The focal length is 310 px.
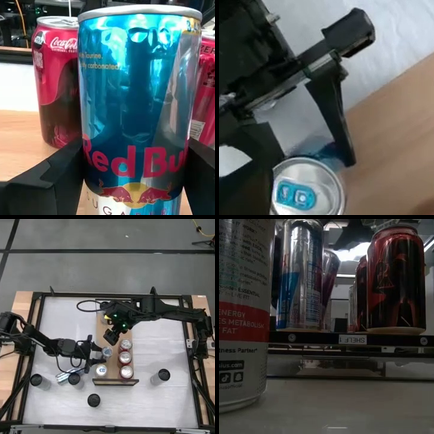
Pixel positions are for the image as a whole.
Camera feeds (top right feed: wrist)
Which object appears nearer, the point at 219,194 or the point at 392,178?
the point at 219,194

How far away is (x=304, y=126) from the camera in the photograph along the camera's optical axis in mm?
389

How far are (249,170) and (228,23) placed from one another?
0.121 meters

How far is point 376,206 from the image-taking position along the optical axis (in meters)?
0.307

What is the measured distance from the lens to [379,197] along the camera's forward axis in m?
0.306

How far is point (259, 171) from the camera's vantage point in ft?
0.286

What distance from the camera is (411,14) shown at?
1.178 ft

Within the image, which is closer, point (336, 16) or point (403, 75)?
point (403, 75)

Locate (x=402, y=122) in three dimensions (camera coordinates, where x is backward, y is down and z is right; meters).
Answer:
(-0.306, 0.015, 0.075)

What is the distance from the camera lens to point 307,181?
0.188 meters

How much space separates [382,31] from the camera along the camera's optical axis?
36.9 cm

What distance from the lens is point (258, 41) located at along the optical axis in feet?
0.630

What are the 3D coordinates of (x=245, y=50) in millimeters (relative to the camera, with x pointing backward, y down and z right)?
(-188, -34, -49)

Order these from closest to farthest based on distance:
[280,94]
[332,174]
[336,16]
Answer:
[332,174] < [280,94] < [336,16]

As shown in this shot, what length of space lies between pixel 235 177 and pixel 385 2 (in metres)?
0.335

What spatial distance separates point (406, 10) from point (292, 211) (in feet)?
0.886

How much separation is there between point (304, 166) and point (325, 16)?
0.844 feet
